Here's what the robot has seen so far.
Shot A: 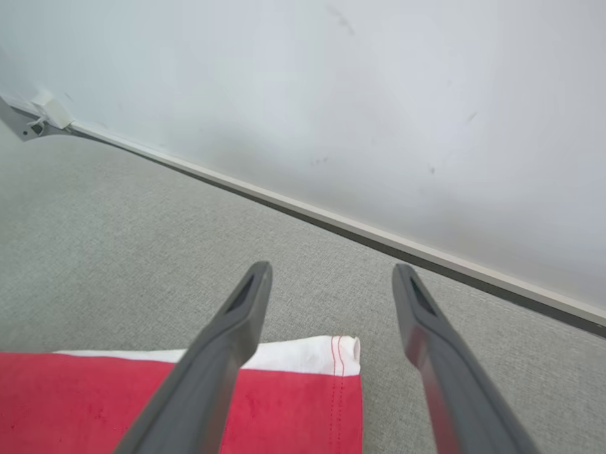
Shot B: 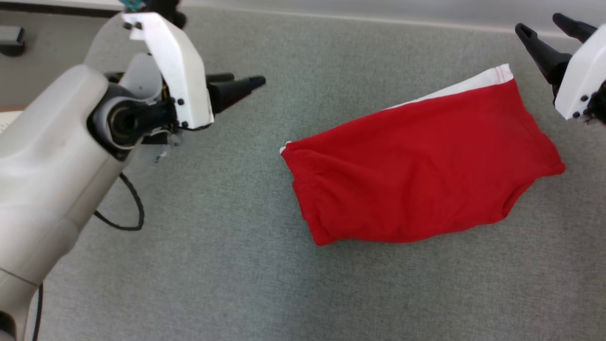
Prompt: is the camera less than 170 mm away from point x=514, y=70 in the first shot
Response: no

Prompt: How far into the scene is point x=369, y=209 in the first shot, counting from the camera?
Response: Point x=369, y=209 in the first shot sits about 536 mm away.

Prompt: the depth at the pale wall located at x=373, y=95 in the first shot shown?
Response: It's 356 mm away.

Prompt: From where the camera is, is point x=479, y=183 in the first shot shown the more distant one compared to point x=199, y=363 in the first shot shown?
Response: yes

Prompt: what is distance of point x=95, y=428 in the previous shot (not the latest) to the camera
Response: Around 188 mm.

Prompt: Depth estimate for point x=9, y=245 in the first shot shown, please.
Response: Point x=9, y=245 in the first shot shown sits about 305 mm away.

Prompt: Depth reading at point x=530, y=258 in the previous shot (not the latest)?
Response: About 414 mm.

